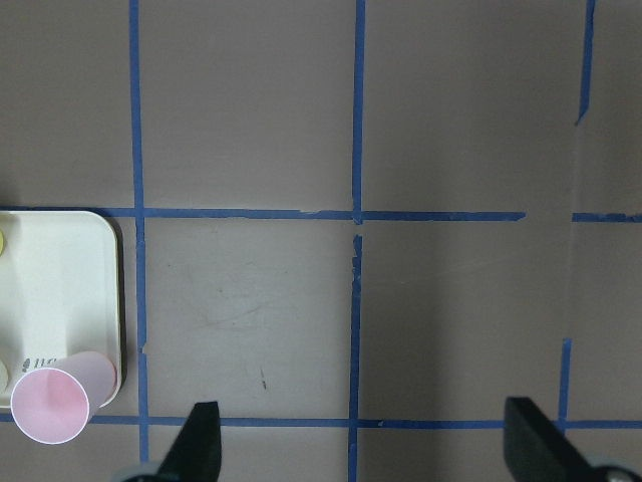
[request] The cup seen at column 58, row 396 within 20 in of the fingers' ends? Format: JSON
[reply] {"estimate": true}
